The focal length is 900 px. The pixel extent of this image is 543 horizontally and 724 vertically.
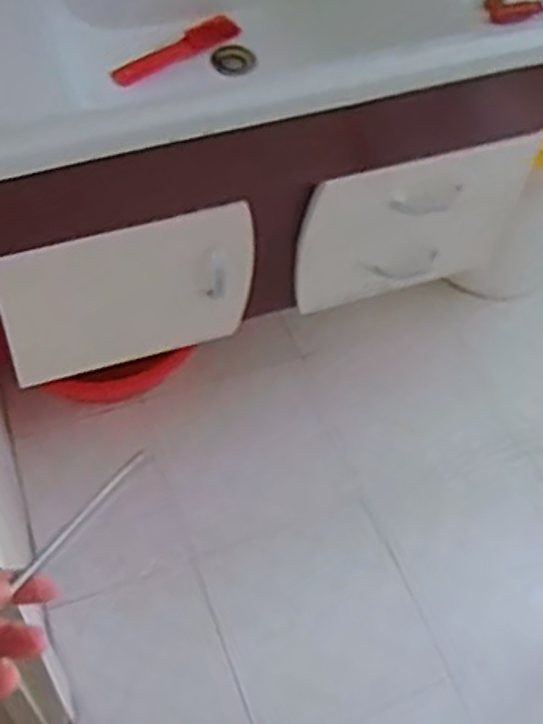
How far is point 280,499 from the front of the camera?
151.8cm

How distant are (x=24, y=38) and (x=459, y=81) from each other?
21.14 inches

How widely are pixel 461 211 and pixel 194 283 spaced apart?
39.3 cm

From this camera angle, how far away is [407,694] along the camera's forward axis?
1479 millimetres

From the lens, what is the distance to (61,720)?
130.6 centimetres

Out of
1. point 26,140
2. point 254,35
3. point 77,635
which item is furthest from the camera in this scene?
point 77,635

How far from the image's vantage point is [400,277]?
4.414 feet

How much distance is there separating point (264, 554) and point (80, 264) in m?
0.619

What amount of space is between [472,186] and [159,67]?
0.454 meters

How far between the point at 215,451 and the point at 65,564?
0.295m

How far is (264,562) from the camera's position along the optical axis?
147.9cm

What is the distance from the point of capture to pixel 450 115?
1088 millimetres

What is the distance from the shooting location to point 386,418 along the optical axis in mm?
1612

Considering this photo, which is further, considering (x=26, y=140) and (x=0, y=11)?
(x=0, y=11)

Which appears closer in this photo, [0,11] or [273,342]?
[0,11]

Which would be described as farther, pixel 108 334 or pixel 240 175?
pixel 108 334

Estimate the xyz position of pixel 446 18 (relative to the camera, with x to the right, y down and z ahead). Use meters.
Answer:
(0.225, -0.440, 1.135)

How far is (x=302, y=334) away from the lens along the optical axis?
5.408 ft

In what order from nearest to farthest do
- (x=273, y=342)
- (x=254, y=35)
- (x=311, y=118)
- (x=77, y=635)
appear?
(x=311, y=118), (x=254, y=35), (x=77, y=635), (x=273, y=342)

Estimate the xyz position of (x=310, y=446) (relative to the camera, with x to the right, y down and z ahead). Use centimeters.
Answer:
(6.5, 14.1, 156.8)

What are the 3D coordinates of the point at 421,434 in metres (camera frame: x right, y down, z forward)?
(0.257, 0.121, 1.607)

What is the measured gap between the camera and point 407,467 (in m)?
1.574

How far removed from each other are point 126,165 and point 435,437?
85.9 cm
